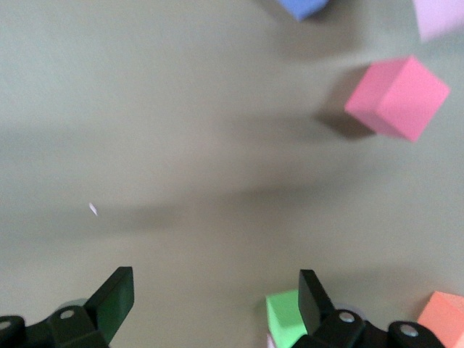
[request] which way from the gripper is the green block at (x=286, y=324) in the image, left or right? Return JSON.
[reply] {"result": "right"}
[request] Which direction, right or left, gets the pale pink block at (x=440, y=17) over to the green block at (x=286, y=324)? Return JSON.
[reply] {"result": "left"}
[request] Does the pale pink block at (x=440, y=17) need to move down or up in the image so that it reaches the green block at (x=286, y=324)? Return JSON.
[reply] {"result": "down"}
